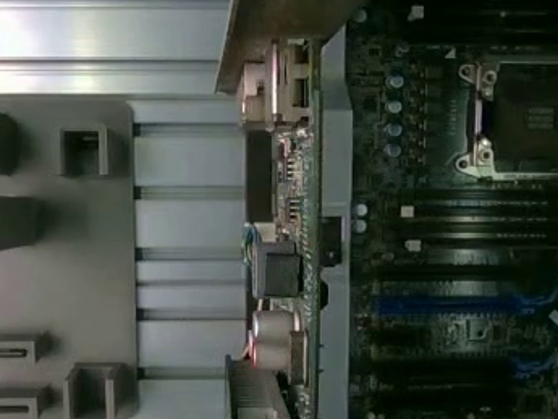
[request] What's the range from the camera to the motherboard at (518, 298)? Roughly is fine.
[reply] Approximately 412 mm.
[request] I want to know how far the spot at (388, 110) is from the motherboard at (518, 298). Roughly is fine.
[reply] Around 144 mm.
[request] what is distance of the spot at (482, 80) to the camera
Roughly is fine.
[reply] Depth: 405 mm.
